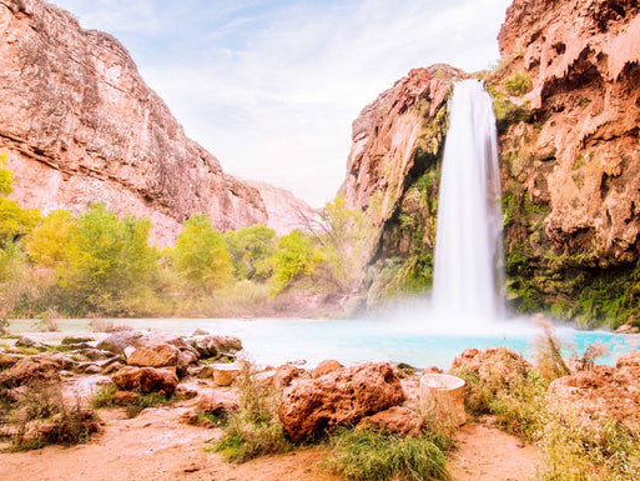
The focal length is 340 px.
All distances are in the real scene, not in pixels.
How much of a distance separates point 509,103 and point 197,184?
179 ft

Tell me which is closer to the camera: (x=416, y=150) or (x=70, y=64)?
(x=416, y=150)

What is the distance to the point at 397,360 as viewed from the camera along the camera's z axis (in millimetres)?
9704

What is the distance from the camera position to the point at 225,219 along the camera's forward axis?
6953cm

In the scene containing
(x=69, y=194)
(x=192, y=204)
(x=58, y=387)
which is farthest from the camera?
(x=192, y=204)

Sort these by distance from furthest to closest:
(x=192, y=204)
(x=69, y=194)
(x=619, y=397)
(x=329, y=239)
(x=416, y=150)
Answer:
(x=192, y=204) > (x=69, y=194) > (x=329, y=239) > (x=416, y=150) > (x=619, y=397)

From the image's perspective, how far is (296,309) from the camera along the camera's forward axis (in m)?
29.7

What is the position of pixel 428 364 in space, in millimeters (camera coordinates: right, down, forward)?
(2959, 3326, 9154)

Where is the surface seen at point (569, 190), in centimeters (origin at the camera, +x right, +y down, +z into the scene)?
(1170, -235, 1513)

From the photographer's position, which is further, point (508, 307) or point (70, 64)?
point (70, 64)

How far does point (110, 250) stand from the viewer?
75.5 feet

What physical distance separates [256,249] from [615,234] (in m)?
44.8

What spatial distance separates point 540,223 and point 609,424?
694 inches

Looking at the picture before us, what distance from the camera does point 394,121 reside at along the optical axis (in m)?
29.0

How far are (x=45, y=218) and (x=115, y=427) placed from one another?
86.8 ft

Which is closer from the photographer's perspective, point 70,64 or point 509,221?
point 509,221

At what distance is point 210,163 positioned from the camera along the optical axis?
6798cm

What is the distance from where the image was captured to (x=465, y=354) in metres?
6.79

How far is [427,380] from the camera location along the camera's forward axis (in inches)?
177

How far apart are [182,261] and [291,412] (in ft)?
88.0

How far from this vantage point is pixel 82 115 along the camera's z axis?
136 ft

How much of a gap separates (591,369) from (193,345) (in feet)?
28.0

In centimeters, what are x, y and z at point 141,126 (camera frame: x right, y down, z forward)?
(-2506, -1616, 4922)
